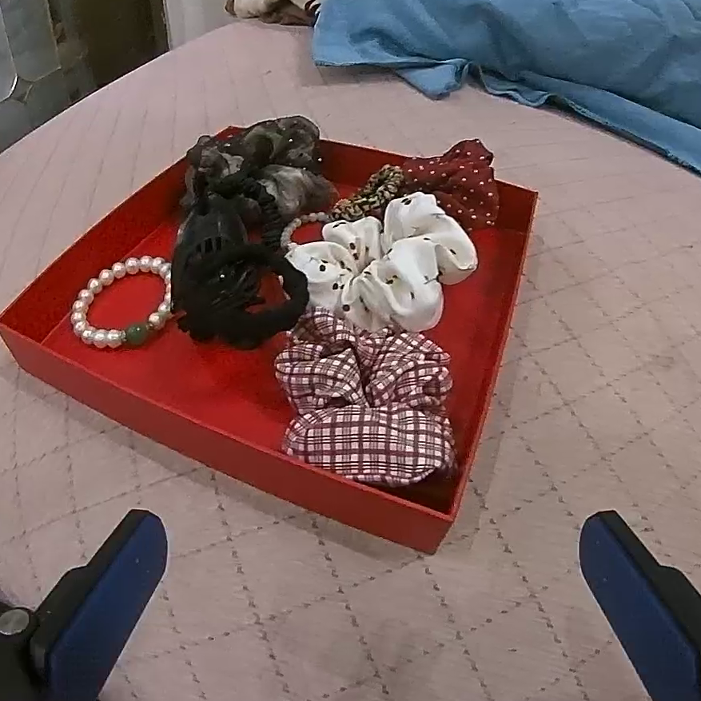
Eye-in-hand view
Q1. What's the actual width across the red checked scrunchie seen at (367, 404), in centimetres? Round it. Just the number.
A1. 7

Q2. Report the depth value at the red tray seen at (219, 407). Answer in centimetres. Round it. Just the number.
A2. 22

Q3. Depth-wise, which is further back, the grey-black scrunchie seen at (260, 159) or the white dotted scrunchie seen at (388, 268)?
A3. grey-black scrunchie

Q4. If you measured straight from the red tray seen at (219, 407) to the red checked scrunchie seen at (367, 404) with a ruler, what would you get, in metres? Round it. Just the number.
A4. 0.07

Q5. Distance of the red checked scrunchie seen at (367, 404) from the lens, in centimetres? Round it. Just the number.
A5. 19

